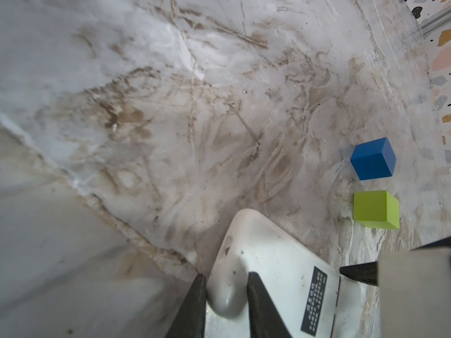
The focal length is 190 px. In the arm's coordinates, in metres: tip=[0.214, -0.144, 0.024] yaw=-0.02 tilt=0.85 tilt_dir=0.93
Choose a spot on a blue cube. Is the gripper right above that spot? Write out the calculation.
Blue cube: at (374, 157)
Going straight down, the gripper lands at: (224, 287)
Offset right in the picture: about 0.181 m
Offset up in the picture: about 0.088 m
Picture right, in the arm's axes = (cos(yaw), sin(yaw)) = (cos(-0.02), sin(-0.02)) = (1.000, -0.020)
Picture up, in the arm's axes = (-sin(yaw), cos(yaw)) = (0.020, 1.000)
Move = offset right * picture right + offset up * picture up = 0.181 * (1.000, -0.020) + 0.088 * (0.020, 1.000) = (0.183, 0.084) m
Goal = tip + move = (0.214, -0.144) + (0.183, 0.084) = (0.397, -0.060) m
Length of the move = sqrt(0.183^2 + 0.084^2) = 0.201 m
Lined up (within 0.02 m)? 0.201 >= 0.02, so no
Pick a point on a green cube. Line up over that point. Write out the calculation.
Green cube: at (375, 209)
Going straight down, the gripper lands at: (224, 287)
Offset right in the picture: about 0.174 m
Offset up in the picture: about 0.038 m
Picture right, in the arm's axes = (cos(yaw), sin(yaw)) = (cos(-0.02), sin(-0.02)) = (1.000, -0.020)
Picture up, in the arm's axes = (-sin(yaw), cos(yaw)) = (0.020, 1.000)
Move = offset right * picture right + offset up * picture up = 0.174 * (1.000, -0.020) + 0.038 * (0.020, 1.000) = (0.175, 0.035) m
Goal = tip + move = (0.214, -0.144) + (0.175, 0.035) = (0.389, -0.109) m
Length of the move = sqrt(0.175^2 + 0.035^2) = 0.178 m
Lined up before moving (within 0.02 m)? 0.178 >= 0.02, so no
